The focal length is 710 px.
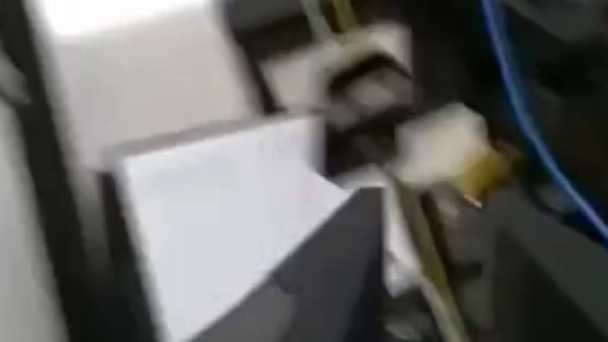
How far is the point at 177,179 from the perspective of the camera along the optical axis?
2779 mm

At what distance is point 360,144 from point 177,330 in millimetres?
2482

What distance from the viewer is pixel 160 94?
3.25m

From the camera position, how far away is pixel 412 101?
0.27 meters

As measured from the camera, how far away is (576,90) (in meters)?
0.24

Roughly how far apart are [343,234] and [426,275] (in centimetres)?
310.6

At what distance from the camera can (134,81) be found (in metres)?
3.19

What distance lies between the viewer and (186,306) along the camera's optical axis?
269.3 centimetres

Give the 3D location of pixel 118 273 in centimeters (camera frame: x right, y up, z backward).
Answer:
(-67.7, -37.1, -273.4)

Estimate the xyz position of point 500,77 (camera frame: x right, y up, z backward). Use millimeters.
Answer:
(69, 33, -239)

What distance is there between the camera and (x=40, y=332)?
2.91 meters

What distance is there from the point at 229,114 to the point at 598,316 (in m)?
3.39

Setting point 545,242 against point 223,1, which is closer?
point 545,242

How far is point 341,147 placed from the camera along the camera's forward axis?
294mm

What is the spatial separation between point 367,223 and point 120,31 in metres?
3.30

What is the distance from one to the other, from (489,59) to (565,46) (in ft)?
0.09

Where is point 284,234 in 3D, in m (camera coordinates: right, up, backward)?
(-0.072, -0.254, -2.970)

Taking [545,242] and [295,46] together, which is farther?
[295,46]

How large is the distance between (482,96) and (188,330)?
2555mm

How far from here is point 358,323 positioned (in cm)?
7.2
